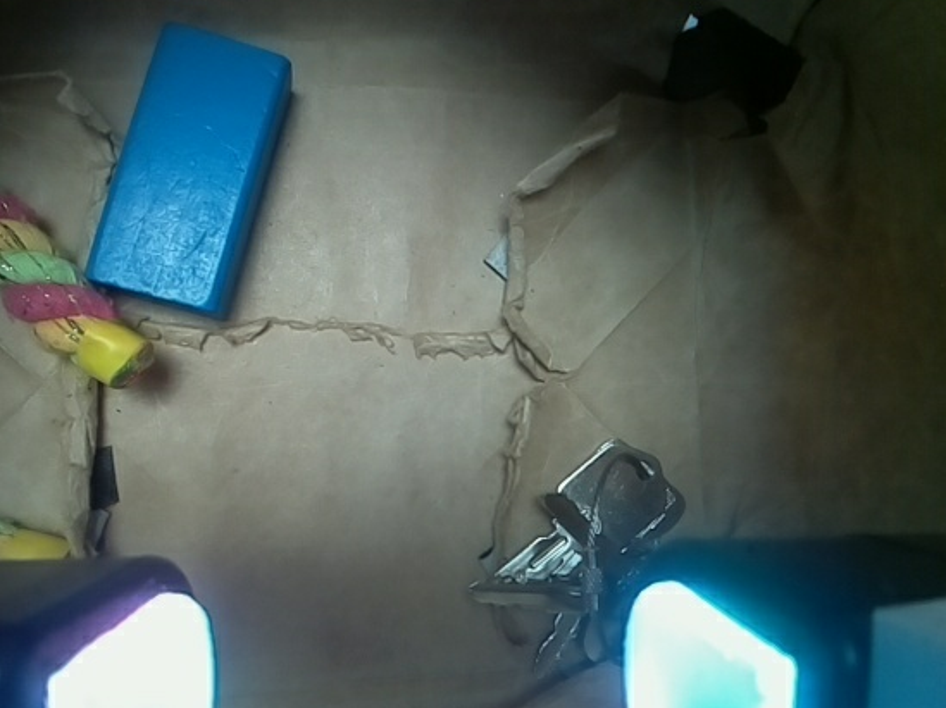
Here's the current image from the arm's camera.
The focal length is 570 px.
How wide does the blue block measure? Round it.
Side to side, the width of the blue block is about 3 centimeters.
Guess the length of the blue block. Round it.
A ruler laid along the blue block would read about 6 centimeters.
